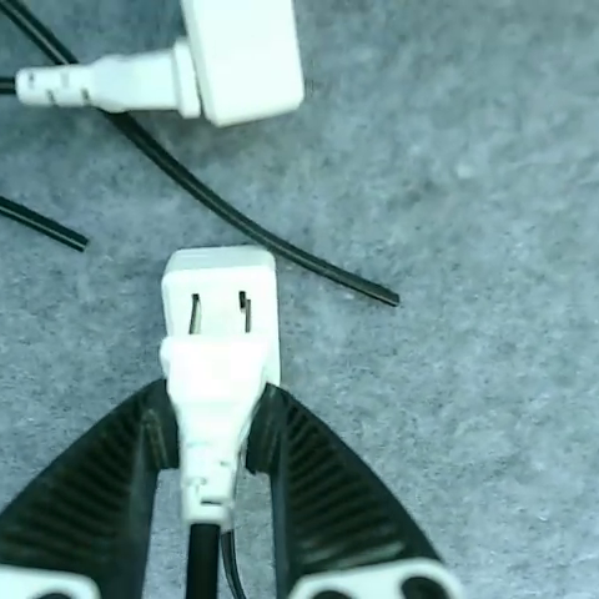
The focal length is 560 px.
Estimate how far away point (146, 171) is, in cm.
14.5
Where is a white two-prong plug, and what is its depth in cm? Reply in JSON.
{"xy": [221, 352], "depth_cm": 12.3}
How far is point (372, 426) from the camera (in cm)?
18.2
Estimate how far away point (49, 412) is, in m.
0.18
